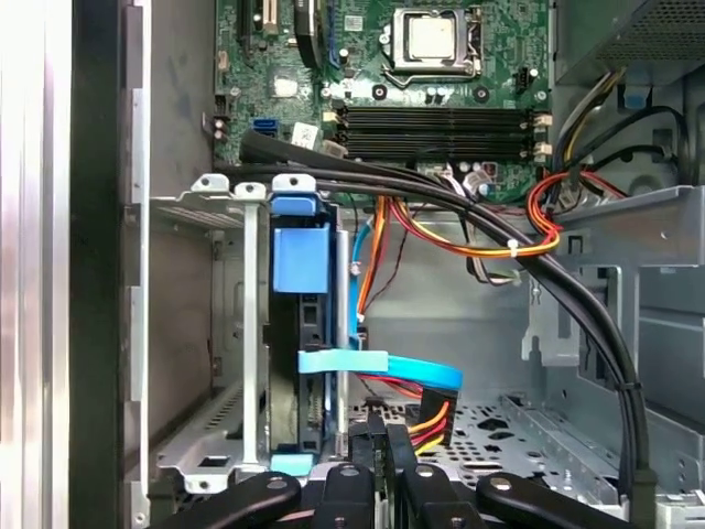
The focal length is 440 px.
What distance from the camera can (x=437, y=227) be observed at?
33.2 cm

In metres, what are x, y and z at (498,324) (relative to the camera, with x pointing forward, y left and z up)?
(0.335, -0.112, -0.042)

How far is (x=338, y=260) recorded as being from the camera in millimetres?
188

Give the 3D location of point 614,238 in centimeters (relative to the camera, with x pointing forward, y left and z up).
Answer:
(24.0, -14.5, 1.7)

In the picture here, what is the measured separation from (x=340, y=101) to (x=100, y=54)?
0.548ft

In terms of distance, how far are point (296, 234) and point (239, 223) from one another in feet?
0.402

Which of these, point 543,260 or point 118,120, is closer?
point 118,120

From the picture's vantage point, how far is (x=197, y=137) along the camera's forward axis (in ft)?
0.933

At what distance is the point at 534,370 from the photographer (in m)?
0.333

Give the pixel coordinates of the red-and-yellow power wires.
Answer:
(435, 421)

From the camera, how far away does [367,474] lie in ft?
0.363

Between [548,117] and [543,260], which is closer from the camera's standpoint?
[543,260]

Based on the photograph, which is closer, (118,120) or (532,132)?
(118,120)

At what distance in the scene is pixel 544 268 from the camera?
0.234 metres

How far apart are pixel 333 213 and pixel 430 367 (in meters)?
0.076

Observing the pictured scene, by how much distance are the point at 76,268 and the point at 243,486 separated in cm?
10.9

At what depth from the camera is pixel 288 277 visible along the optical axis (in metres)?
0.177

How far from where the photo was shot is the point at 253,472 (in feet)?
0.577

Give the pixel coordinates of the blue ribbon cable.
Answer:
(381, 367)
